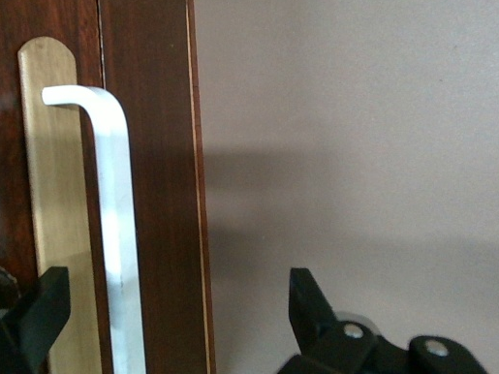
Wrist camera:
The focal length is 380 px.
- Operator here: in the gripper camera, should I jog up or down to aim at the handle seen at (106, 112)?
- Up
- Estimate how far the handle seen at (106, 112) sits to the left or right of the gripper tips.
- Left by 2.7 cm
